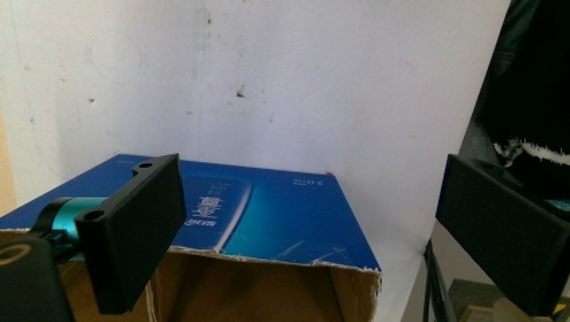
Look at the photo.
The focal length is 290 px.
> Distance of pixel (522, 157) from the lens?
43.4 cm
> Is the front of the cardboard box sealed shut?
No, the front of the cardboard box is open.
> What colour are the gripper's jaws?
The gripper's jaws are black.
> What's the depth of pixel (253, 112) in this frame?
31.9 cm
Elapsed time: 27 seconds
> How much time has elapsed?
27 seconds have elapsed.
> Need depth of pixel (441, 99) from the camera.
32.5 cm
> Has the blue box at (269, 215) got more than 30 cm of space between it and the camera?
no
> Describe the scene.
A cardboard box with a blue printed top and an open front stands against a scuffed white surface. Black gripper jaws reach in from the left and right. Dark items, including something with a frayed white edge, are visible on the far right.
